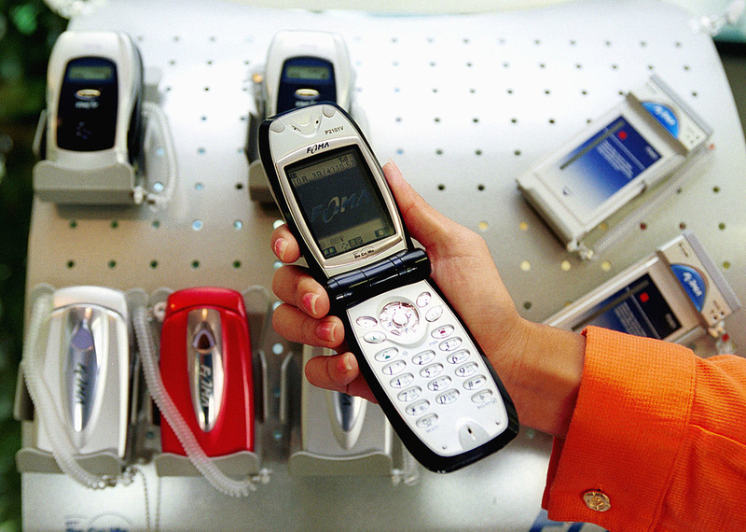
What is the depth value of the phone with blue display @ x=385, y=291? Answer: The phone with blue display @ x=385, y=291 is at a depth of 436mm.
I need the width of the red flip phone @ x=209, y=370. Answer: The width across the red flip phone @ x=209, y=370 works out to 47mm.
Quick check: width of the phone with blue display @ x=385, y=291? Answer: The estimated width of the phone with blue display @ x=385, y=291 is 53mm.
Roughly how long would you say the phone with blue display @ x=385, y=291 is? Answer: Tip to tip, the phone with blue display @ x=385, y=291 measures about 203mm.
